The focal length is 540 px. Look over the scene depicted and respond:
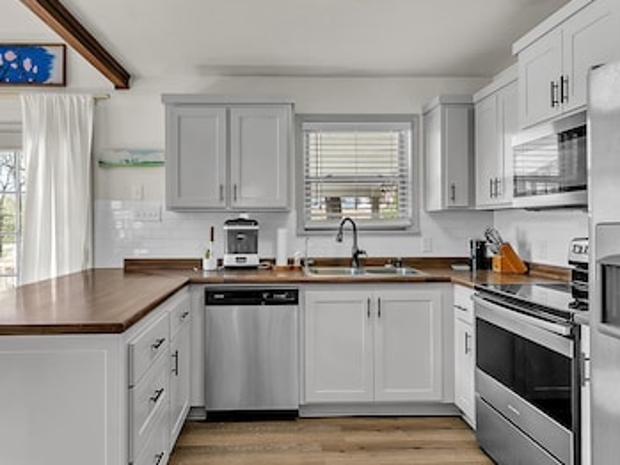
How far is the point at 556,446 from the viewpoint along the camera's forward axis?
7.20 feet

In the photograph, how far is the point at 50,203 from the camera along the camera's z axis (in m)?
3.74

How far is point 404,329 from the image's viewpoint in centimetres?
346

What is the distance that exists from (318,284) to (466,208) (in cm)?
123

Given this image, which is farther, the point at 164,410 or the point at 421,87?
the point at 421,87

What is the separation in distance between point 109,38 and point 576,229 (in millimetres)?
3067

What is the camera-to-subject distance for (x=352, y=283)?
3.41 metres

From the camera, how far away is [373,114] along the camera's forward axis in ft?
13.5

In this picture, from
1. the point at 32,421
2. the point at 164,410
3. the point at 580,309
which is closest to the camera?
the point at 32,421

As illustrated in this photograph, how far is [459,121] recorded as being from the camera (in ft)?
12.4

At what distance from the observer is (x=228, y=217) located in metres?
4.02

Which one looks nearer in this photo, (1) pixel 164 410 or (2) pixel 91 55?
(1) pixel 164 410

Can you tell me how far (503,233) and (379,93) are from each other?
1408 mm

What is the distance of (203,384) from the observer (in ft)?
11.1

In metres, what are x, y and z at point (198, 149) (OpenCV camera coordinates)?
(-0.79, -0.58, 3.71)

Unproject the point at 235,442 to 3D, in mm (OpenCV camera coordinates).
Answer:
(-430, 1194, 3059)

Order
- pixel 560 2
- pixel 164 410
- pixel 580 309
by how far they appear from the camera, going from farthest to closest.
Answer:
pixel 560 2 → pixel 164 410 → pixel 580 309

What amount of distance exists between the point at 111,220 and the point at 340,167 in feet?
5.87

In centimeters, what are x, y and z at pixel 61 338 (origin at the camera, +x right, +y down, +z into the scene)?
(-84, 36, 177)

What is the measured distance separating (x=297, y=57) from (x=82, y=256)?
208 centimetres

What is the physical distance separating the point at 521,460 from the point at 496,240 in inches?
69.4

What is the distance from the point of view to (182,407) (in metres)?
3.03

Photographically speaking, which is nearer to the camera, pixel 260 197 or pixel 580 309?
pixel 580 309
